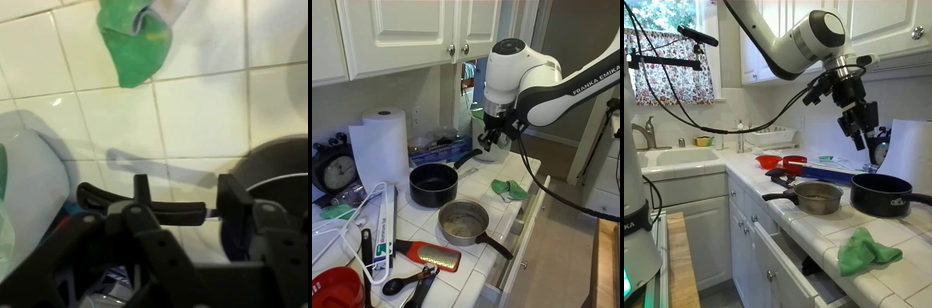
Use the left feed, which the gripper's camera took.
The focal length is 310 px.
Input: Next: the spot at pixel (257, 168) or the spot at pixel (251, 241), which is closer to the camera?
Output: The spot at pixel (251, 241).
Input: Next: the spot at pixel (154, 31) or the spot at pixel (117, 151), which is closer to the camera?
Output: The spot at pixel (154, 31).
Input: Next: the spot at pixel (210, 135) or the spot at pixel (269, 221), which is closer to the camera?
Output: The spot at pixel (269, 221).
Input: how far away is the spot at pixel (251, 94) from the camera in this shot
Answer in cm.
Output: 37.7 cm.
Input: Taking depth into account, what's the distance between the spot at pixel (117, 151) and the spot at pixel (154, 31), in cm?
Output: 19.5 cm.
